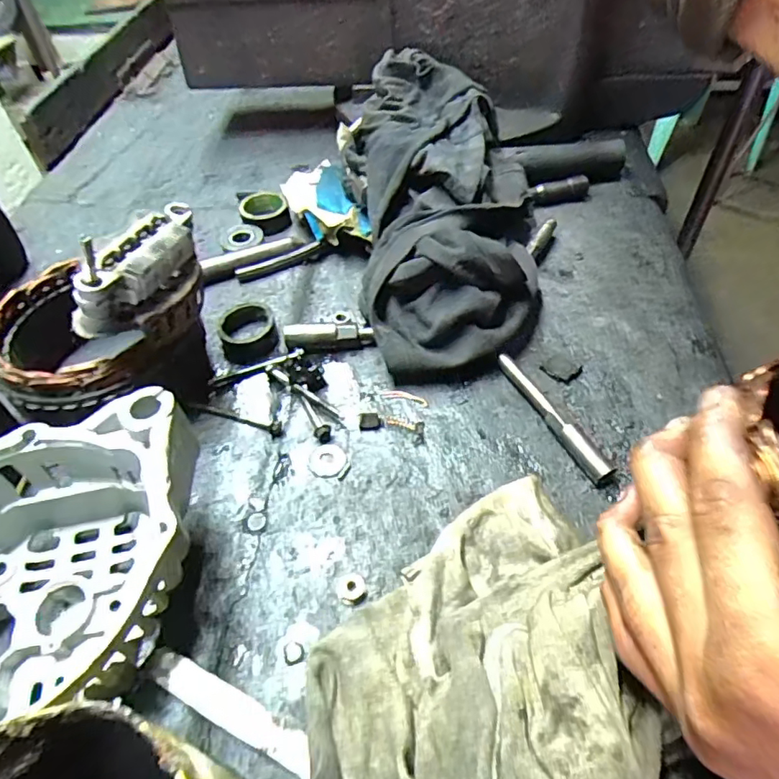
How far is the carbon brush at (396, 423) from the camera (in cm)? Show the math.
Edge pixels: (359, 421), (424, 433)
Physical size parallel to the image plane ≈ 4.0 cm
Size in pixels = √((424 − 359)² + (433 − 421)²) = 66 px
Focal length ≈ 540 px
Depth = focal length × physical size / size in pixels = 540 × 4.0 / 66 = 32.7 cm
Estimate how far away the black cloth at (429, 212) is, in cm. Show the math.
Edge pixels: (410, 47), (449, 373)
Physical size parallel to the image plane ≈ 24.8 cm
Size in pixels = √((449 − 410)² + (373 − 47)²) = 328 px
Depth = focal length × physical size / size in pixels = 540 × 24.8 / 328 = 40.8 cm
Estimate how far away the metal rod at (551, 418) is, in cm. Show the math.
Edge pixels: (502, 354), (608, 483)
Physical size parallel to the image plane ≈ 10.1 cm
Size in pixels = √((608 − 502)² + (483 − 354)²) = 167 px
Depth = focal length × physical size / size in pixels = 540 × 10.1 / 167 = 32.7 cm
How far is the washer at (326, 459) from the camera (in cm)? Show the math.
Edge pixels: (308, 461), (348, 461)
Physical size parallel to the image plane ≈ 2.3 cm
Size in pixels = 348 − 308 = 40 px
Depth = focal length × physical size / size in pixels = 540 × 2.3 / 40 = 31.1 cm
